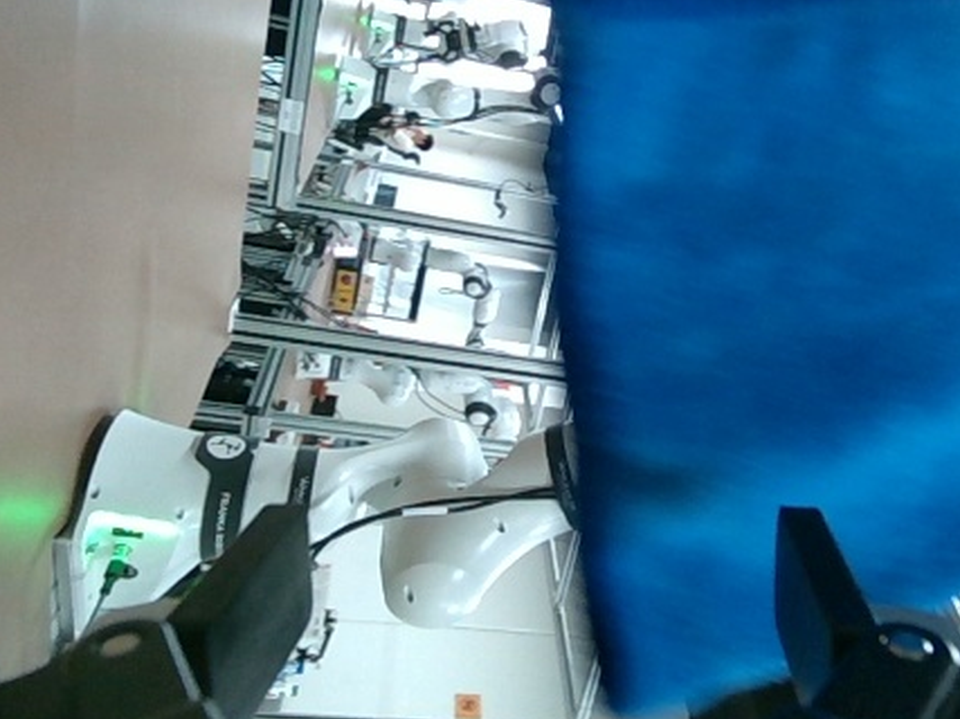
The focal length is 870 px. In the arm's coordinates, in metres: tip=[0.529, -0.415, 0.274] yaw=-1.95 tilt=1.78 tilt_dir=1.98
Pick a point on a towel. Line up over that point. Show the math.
Towel: at (828, 315)
Spot straight below the gripper: left of the picture
Error right in the picture ≈ -0.008 m (measured in the arm's xy plane; from this camera angle, the point appears right of the landing spot)
Error up in the picture ≈ -0.075 m
Picture right, in the arm's axes = (cos(yaw), sin(yaw)) = (cos(-1.95), sin(-1.95)) = (-0.370, -0.929)
Picture up, in the arm's axes = (-sin(yaw), cos(yaw)) = (0.929, -0.370)
Move = error right · picture right + error up · picture up = -0.008 · (-0.370, -0.929) + (-0.075) · (0.929, -0.370) = (-0.067, 0.035) m
New position = tip + move = (0.529, -0.415) + (-0.067, 0.035) = (0.462, -0.380) m
Length of the move = √((-0.067)² + 0.035²) = 0.076 m
Lined up already (within 0.02 m)? 0.076 ≥ 0.02, so no
